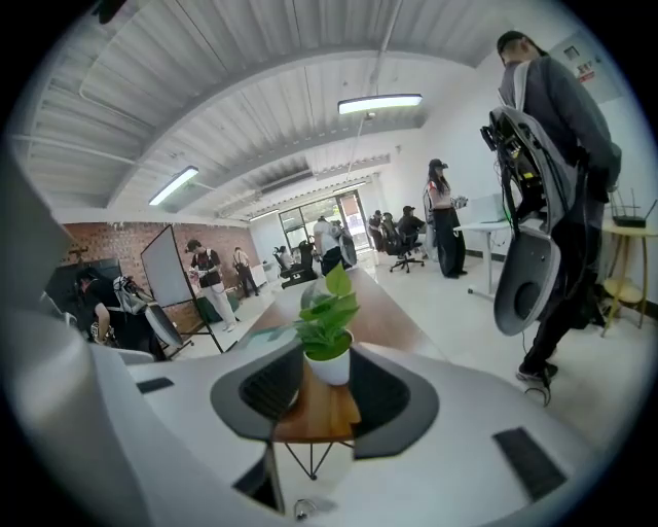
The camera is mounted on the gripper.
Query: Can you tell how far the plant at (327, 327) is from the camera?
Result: 0.24 metres.
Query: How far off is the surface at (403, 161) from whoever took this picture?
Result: 3.64 metres.
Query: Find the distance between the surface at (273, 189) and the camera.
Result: 3.75 metres.
